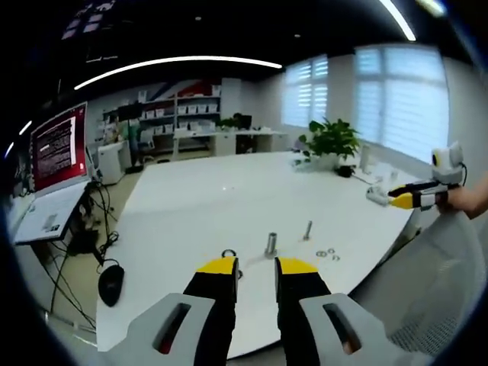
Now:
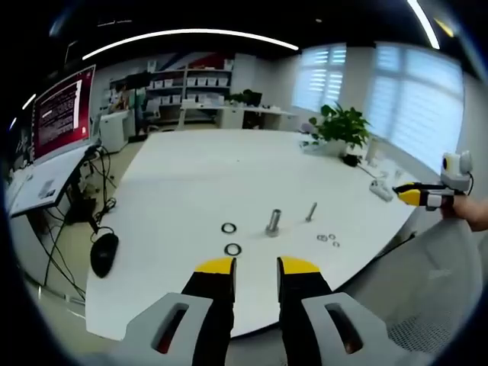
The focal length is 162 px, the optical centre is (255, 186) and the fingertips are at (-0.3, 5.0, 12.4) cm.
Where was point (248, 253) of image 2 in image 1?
[248, 276]
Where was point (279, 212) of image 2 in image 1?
[275, 235]
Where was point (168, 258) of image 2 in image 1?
[173, 285]
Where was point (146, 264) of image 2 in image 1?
[153, 293]
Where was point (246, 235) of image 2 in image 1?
[246, 261]
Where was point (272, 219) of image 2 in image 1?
[269, 242]
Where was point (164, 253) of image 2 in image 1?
[169, 281]
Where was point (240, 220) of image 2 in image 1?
[239, 245]
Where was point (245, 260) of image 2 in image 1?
[247, 283]
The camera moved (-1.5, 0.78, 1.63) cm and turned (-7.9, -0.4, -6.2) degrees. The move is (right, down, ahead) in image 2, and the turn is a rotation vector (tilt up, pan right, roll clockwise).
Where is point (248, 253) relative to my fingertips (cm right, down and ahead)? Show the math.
In image 1: (248, 276)
Lens distortion: too large to triangulate
Estimated depth ≈ 31.2 cm
Right of the camera ≈ -1.4 cm
Down from the camera ≈ 13.7 cm
Offset = (right, down, depth) − fingertips = (-1.4, 13.7, 31.2) − (-0.3, 5.0, 12.4) = (-1.1, 8.7, 18.8) cm
Would closing now pinch that exact spot? no
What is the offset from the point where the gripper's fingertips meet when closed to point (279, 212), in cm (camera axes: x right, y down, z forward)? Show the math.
In image 1: (275, 235)
Lens distortion: small
Corrected for the turn = (275, 235) rotated by (7.9, 0.4, 6.2) degrees = (271, 213)
Disparity in x = 271 − 279 = -8 px, too small to triangulate
Estimated depth ≈ 33.7 cm
Right of the camera ≈ 5.2 cm
Down from the camera ≈ 5.6 cm
Offset = (right, down, depth) − fingertips = (5.2, 5.6, 33.7) − (-0.3, 5.0, 12.4) = (5.5, 0.6, 21.3) cm
Would closing now pinch that exact spot? no
